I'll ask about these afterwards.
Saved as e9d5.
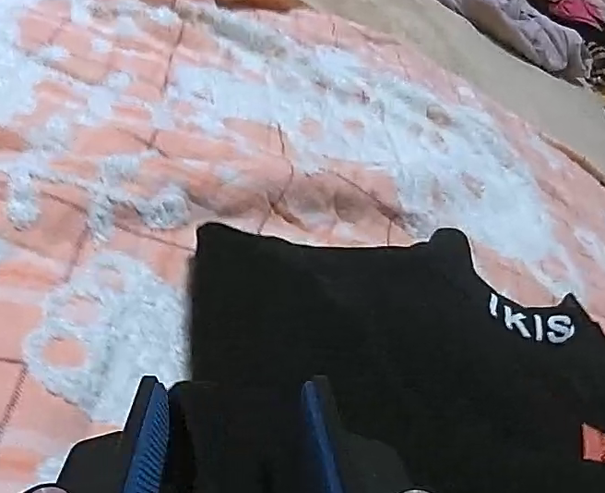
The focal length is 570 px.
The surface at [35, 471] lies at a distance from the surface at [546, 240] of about 42.9 centimetres.
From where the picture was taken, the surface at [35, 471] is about 15.4 centimetres away.
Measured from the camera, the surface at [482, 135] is 51.3 centimetres away.
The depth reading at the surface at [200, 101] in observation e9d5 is 33.2 centimetres.
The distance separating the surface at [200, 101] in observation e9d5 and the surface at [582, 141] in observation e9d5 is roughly 66.5 centimetres.
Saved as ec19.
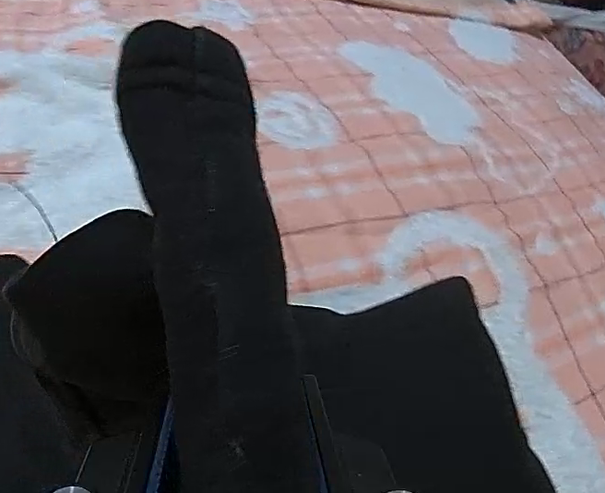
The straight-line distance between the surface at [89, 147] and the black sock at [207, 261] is 25.6 centimetres.
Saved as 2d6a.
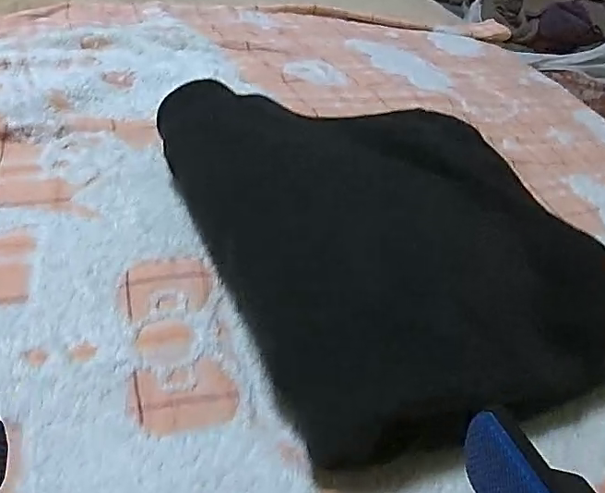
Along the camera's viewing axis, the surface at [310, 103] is 47.2 centimetres out.
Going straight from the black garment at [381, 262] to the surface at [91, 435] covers 13.8 centimetres.
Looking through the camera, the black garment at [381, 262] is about 23.6 centimetres away.
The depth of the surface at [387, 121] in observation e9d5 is 43.7 centimetres.
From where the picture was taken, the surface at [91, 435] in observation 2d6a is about 20.8 centimetres away.
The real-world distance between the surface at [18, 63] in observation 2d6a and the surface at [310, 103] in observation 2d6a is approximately 26.0 centimetres.
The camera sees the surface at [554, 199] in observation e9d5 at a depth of 52.8 centimetres.
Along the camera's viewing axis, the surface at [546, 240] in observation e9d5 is 45.8 centimetres out.
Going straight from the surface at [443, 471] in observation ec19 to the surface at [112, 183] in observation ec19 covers 23.5 centimetres.
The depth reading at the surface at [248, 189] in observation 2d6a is 27.8 centimetres.
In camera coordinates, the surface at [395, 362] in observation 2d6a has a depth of 20.0 centimetres.
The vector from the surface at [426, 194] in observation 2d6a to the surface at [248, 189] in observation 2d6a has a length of 9.3 centimetres.
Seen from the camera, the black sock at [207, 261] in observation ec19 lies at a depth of 10.8 centimetres.
